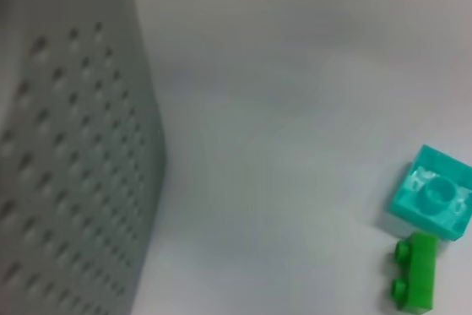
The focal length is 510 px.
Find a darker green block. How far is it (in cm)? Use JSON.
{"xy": [415, 272], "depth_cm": 20.9}
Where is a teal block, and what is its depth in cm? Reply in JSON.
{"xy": [438, 192], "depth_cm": 22.6}
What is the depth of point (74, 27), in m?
0.114
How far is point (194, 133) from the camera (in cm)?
25.0
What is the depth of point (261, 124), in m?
0.250
